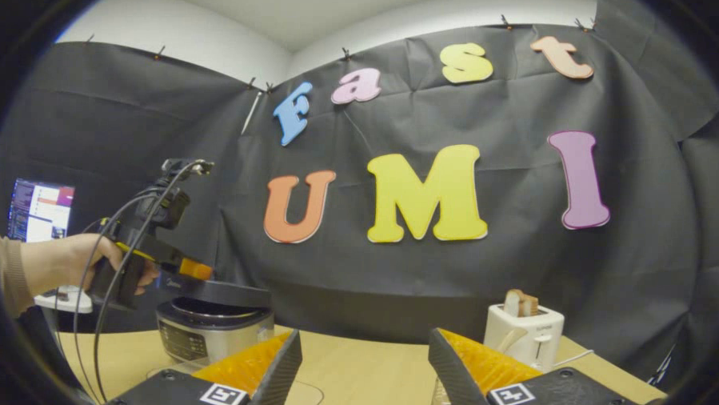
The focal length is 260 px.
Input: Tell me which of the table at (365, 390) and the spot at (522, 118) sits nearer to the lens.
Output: table at (365, 390)
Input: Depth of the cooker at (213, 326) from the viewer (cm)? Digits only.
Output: 34.5
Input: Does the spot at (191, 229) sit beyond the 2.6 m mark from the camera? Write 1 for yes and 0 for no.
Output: 0
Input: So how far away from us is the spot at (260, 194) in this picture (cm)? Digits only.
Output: 115.9
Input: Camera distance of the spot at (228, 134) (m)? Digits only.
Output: 1.275
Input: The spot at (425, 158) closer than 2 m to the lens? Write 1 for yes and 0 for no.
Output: 1
